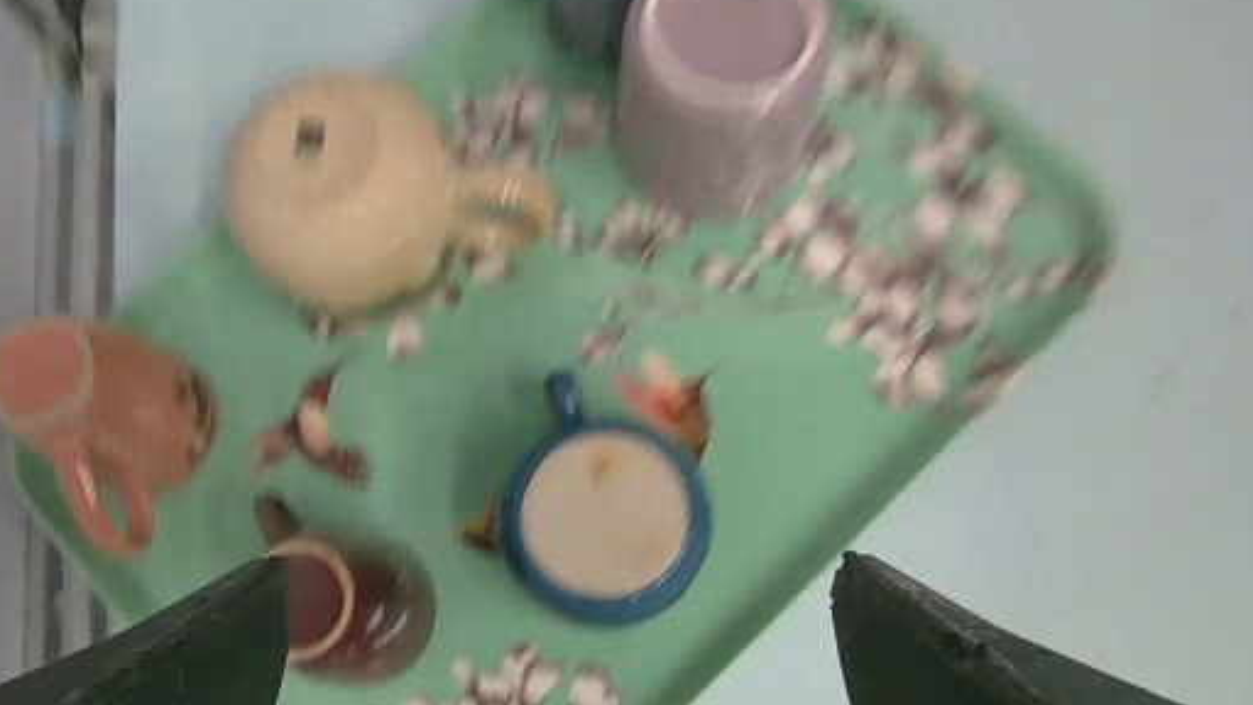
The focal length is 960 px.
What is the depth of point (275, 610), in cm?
14.3
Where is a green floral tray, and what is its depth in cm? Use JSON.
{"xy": [860, 319], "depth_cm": 43.5}
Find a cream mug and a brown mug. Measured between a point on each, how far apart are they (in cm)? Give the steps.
Cream mug: pixel (348, 194), depth ~ 36.2 cm
Brown mug: pixel (104, 402), depth ~ 36.3 cm
Difference across the image ~ 12.2 cm
Depth difference = 36.3 - 36.2 = 0.1 cm
Straight-line distance = sqrt(difference across the image**2 + depth difference**2) = sqrt(12.2**2 + 0.1**2) = 12.2 cm
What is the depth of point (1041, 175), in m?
0.444
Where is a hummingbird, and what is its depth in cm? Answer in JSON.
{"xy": [304, 434], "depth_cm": 43.6}
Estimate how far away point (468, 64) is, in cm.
47.1
